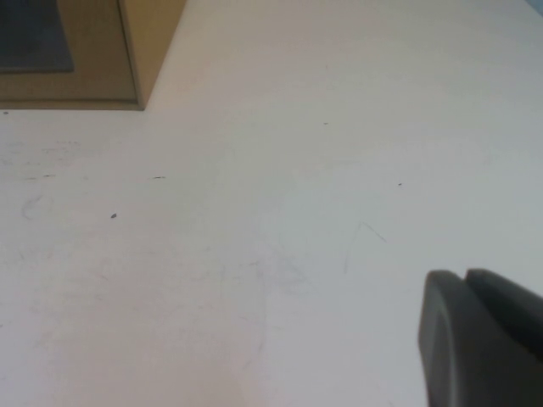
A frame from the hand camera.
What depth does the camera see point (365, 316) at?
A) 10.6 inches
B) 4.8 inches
A
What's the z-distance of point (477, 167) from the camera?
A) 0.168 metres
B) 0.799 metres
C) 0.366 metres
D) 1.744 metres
C
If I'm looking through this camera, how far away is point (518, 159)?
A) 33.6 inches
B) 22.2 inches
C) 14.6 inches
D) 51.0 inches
C
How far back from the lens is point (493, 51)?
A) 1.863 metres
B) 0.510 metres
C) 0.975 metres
B
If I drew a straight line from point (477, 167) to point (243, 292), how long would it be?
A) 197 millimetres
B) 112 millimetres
A
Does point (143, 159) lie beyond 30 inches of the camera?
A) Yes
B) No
B
